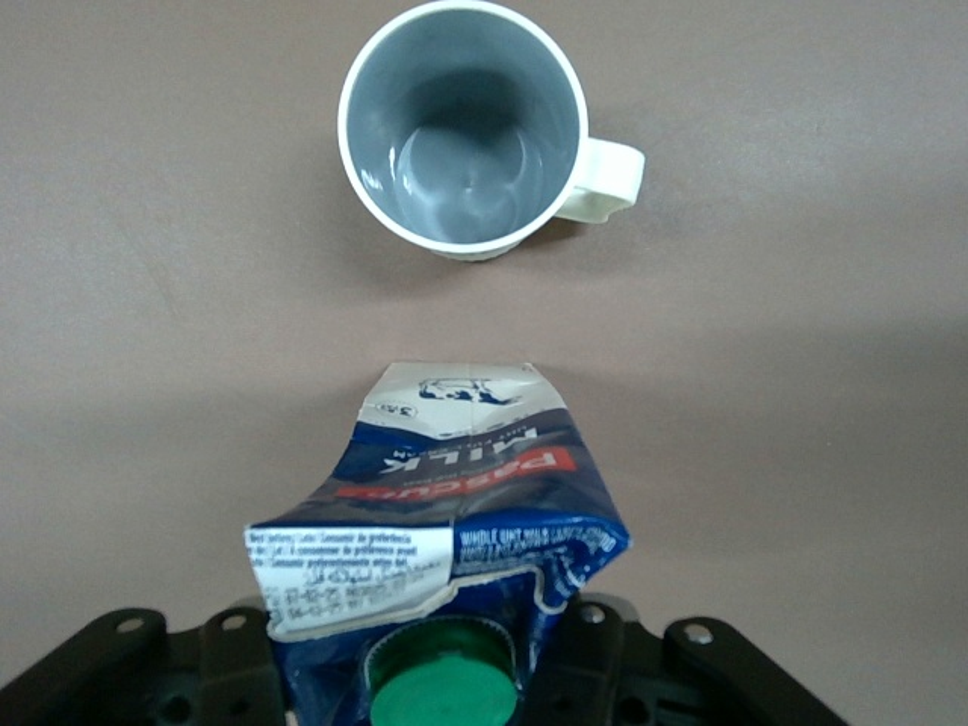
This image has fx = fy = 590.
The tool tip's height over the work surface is 13.5 cm.
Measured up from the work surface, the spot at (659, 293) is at 0.0 cm.
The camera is 29.0 cm above the work surface.
